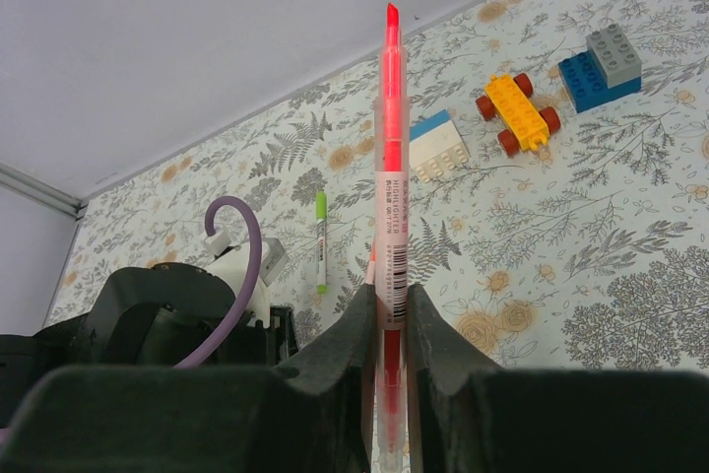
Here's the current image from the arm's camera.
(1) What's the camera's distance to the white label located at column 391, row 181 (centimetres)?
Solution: around 12.2 centimetres
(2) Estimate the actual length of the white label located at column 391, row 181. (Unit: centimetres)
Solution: around 4.7 centimetres
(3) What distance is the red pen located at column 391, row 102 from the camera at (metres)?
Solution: around 0.121 metres
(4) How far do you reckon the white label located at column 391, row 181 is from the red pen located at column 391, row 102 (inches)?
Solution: around 0.9 inches
